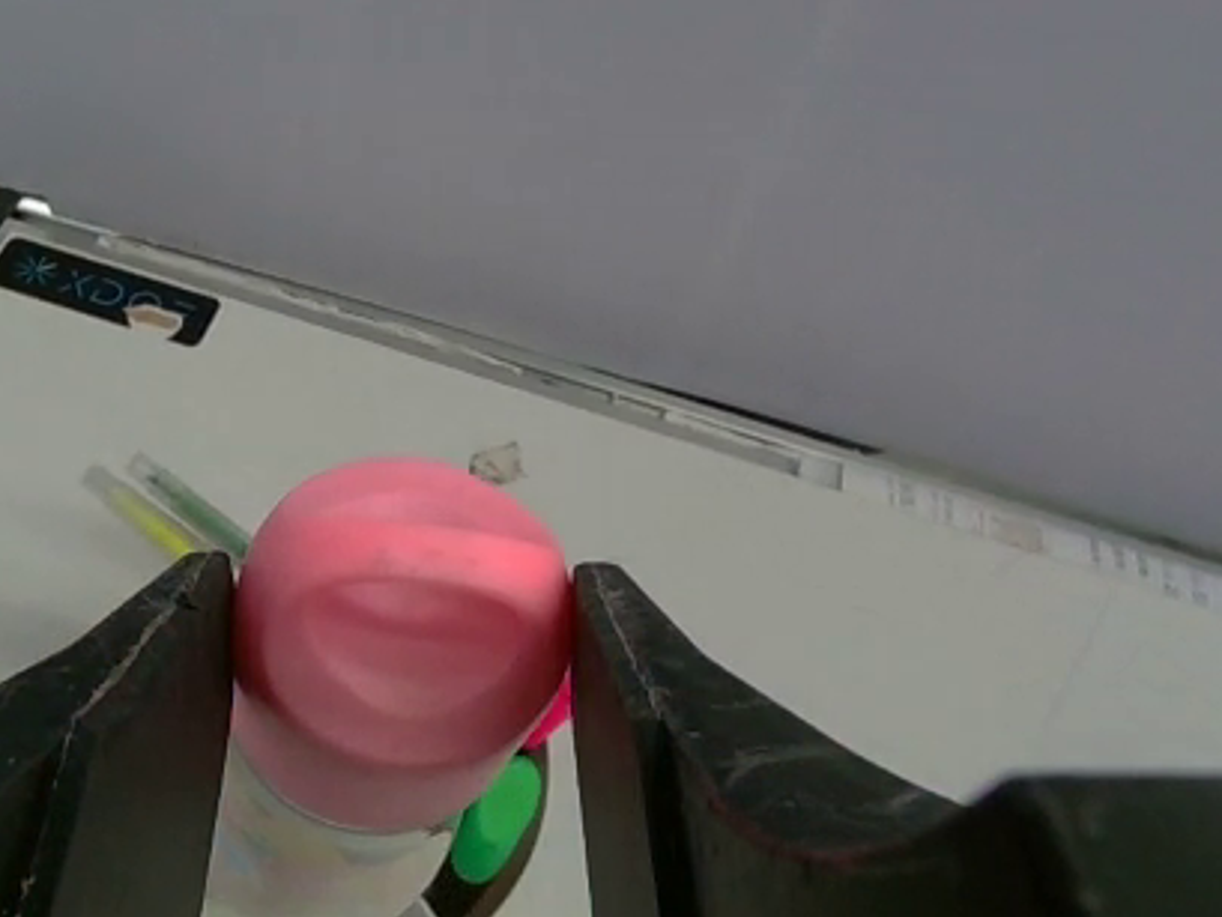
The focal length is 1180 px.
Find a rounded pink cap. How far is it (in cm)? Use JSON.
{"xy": [398, 586], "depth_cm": 13.2}
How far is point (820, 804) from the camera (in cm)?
7.2
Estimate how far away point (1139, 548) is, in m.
0.598
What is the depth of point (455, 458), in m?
0.545
